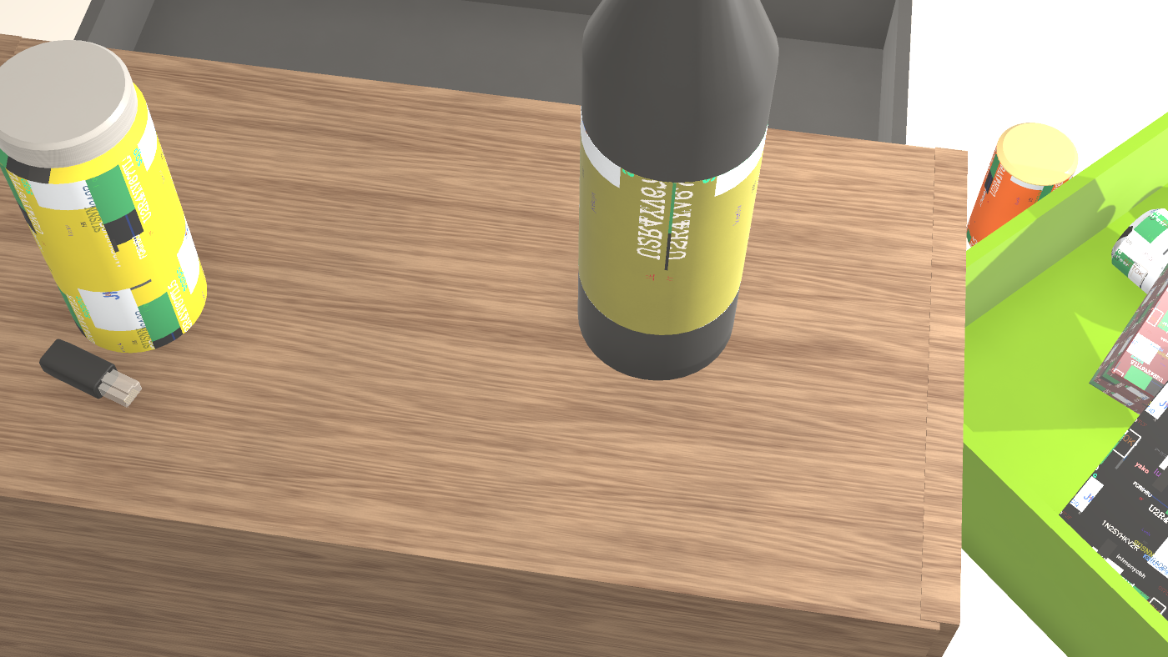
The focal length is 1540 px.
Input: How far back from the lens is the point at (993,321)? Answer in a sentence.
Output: The point at (993,321) sits 1.305 metres from the camera.
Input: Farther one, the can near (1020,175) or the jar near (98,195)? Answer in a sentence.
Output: Comparing the can near (1020,175) with the jar near (98,195), the object at greater depth is the can.
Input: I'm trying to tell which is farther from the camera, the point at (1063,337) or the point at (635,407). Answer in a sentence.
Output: In this photo, of the point at (1063,337) and the point at (635,407), the more distant one is the point at (1063,337).
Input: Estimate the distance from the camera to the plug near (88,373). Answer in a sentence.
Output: The camera's distance to the plug near (88,373) comes out to 0.715 metres.
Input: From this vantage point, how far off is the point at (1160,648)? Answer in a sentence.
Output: The point at (1160,648) sits 1.038 metres from the camera.
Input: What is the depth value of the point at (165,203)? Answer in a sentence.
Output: The point at (165,203) lies at roughly 0.672 metres from the camera.
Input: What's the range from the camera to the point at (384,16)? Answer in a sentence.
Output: The camera is separated from the point at (384,16) by 0.975 metres.
